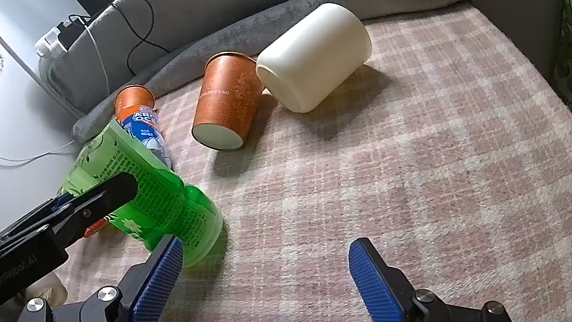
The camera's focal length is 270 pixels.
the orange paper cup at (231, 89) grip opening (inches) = 2.2
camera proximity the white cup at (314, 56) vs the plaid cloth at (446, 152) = plaid cloth
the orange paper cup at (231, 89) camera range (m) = 0.244
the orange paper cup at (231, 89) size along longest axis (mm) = 99
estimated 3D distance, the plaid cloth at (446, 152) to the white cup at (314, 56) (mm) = 127
